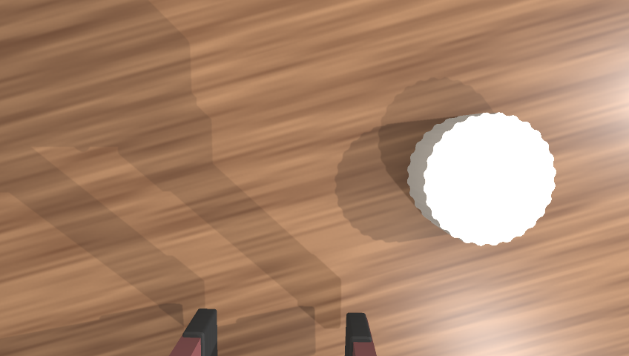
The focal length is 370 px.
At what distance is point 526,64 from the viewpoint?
12.4 cm

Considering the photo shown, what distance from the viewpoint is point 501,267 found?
13.2cm

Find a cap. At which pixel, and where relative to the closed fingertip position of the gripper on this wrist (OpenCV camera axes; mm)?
(482, 177), offset (61, -52, -12)

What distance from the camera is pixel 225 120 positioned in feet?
0.404

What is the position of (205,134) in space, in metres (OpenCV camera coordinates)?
(-0.036, -0.014, 0.124)

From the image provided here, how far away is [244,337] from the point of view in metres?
0.132

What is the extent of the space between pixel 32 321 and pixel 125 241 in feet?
0.144

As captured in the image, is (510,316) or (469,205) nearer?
(469,205)

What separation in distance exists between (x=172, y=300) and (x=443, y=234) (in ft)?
0.320

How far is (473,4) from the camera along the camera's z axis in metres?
0.122

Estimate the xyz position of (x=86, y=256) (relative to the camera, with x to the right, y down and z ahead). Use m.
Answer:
(-0.078, 0.027, 0.127)

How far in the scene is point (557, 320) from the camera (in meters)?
0.135

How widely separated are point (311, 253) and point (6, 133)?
108mm

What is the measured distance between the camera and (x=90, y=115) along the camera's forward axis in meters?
0.122

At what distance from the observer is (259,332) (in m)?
0.132

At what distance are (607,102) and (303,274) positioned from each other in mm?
120
